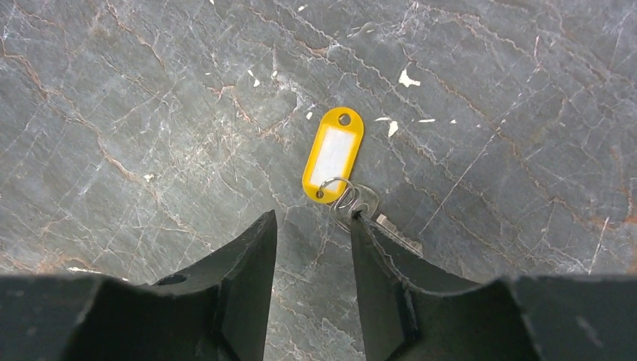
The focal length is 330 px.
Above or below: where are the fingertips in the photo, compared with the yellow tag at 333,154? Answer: In the photo, the fingertips are below the yellow tag at 333,154.
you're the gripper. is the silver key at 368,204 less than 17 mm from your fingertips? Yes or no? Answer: No
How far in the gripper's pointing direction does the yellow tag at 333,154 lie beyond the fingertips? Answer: Still 31 mm.
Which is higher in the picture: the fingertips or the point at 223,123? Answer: The point at 223,123 is higher in the picture.
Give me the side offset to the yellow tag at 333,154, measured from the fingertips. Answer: Approximately 10 mm right.
